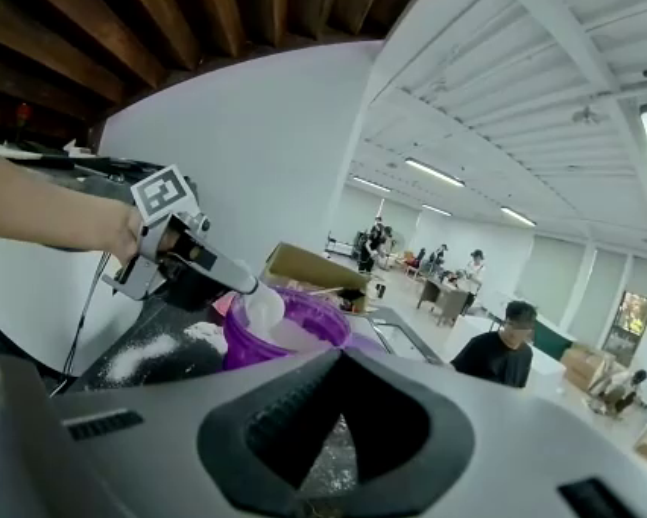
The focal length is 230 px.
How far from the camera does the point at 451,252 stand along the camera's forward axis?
17.584ft

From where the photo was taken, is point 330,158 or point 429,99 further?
point 429,99

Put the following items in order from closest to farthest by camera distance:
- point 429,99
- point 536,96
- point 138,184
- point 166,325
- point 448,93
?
1. point 138,184
2. point 166,325
3. point 536,96
4. point 448,93
5. point 429,99

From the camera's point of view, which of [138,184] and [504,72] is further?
[504,72]

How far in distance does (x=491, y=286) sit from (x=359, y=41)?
5.822 metres

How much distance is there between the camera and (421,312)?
439.0 centimetres

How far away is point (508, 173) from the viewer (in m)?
2.717

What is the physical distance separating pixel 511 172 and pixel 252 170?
3553mm

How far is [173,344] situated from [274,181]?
52.21 inches

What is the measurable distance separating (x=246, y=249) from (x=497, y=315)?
582.6cm

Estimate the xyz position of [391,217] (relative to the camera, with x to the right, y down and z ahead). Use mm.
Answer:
(1707, -1026, 5548)

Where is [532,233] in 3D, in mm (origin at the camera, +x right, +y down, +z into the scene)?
(4850, -496, 4096)

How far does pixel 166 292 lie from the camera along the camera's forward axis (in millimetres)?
268

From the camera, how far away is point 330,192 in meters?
1.641

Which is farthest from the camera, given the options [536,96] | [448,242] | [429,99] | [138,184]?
[448,242]

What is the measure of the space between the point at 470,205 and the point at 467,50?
14.675 feet

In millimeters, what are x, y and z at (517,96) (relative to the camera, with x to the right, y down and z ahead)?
(1634, -1354, 1258)

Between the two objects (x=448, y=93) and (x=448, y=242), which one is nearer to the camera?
(x=448, y=93)

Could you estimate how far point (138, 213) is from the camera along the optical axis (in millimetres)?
220

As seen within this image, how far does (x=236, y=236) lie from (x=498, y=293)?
5.896m

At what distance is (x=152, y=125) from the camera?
1.194 metres

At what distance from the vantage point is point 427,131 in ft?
8.419

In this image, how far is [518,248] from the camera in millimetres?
4342
